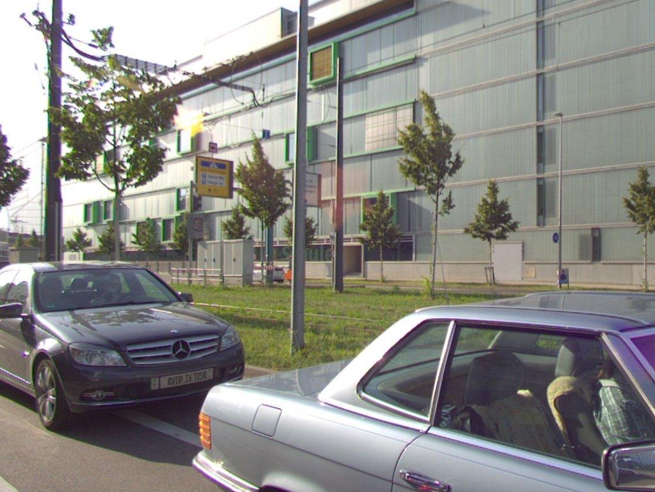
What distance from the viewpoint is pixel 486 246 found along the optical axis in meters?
43.4

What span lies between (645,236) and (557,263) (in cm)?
614

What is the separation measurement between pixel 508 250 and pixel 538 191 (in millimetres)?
4654

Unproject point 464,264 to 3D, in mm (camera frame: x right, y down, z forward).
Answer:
(10547, 1339, 44673)

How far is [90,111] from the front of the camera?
13.1m

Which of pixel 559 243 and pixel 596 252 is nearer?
pixel 559 243

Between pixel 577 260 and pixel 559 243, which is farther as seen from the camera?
pixel 577 260

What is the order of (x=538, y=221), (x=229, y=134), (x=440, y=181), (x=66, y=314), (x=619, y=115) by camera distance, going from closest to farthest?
(x=66, y=314) < (x=440, y=181) < (x=619, y=115) < (x=538, y=221) < (x=229, y=134)

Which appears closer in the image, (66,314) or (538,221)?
(66,314)

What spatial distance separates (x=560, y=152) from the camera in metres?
39.0

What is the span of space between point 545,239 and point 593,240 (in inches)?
133

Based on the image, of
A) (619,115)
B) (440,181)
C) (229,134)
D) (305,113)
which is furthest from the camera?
(229,134)

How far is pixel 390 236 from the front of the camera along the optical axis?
4325 cm

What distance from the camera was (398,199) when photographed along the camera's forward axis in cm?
5021

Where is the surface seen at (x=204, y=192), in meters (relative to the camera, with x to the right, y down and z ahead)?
(-7.16, -3.12, 37.02)

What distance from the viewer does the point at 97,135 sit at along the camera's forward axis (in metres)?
13.9

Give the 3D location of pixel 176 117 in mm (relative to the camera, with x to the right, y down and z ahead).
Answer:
(-3242, -2734, 13632)

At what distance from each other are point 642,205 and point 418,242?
21652 mm

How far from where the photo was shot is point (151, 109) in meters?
14.0

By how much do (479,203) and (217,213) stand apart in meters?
36.7

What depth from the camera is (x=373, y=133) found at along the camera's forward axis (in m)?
52.4

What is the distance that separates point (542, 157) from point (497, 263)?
8.12 m

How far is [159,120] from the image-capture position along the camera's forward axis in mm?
13545
